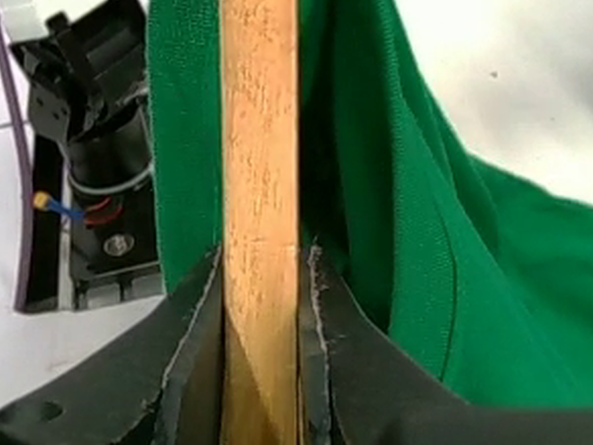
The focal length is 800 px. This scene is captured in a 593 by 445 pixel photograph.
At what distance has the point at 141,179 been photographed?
560mm

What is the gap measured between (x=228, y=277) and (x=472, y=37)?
0.614 meters

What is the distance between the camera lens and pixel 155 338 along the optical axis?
0.324 ft

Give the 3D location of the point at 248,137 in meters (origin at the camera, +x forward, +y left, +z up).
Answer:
(0.108, 0.007, 0.012)

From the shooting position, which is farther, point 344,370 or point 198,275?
point 198,275

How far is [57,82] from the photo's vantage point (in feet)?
1.588

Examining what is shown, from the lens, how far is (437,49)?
2.218 ft

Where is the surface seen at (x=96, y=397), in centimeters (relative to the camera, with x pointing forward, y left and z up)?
(7.9, 2.0, -1.7)

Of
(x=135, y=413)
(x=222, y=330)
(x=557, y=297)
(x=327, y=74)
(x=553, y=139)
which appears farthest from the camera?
(x=553, y=139)

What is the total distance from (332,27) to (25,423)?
0.099 meters

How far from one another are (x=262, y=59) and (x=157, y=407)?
49 mm

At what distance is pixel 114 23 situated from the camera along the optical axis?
48.8 centimetres

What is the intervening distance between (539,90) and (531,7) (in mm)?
129

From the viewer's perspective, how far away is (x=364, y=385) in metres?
0.084

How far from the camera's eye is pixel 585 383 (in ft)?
1.345

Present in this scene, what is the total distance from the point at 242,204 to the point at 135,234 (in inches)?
17.39

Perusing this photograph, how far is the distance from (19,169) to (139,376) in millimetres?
588

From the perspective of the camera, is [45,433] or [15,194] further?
[15,194]

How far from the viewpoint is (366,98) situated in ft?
0.505

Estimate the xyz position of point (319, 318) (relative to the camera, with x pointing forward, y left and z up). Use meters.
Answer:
(0.107, -0.003, -0.013)

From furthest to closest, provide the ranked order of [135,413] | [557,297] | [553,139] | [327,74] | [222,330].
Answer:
[553,139] → [557,297] → [327,74] → [222,330] → [135,413]

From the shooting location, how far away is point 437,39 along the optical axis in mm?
686

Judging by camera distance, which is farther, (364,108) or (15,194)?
(15,194)
